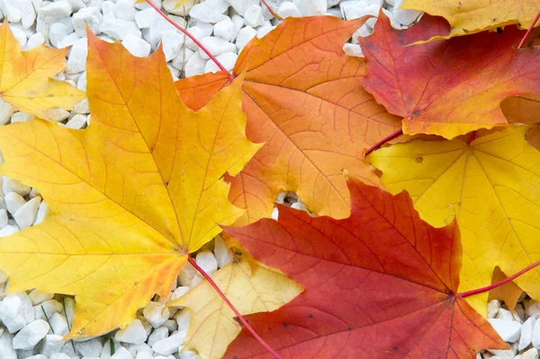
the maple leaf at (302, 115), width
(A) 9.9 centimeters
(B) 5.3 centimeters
(A) 9.9 centimeters
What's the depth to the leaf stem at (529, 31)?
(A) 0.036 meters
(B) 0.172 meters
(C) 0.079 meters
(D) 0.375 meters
(D) 0.375 meters
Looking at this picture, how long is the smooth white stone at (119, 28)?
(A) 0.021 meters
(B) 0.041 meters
(A) 0.021 meters
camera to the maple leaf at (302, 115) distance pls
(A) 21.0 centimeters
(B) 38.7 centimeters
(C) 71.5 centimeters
(B) 38.7 centimeters
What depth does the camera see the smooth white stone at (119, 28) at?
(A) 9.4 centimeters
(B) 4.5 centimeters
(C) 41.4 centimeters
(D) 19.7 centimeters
(C) 41.4 centimeters
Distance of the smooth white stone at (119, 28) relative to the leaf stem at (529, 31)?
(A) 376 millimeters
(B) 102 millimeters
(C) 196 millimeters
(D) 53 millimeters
(C) 196 millimeters
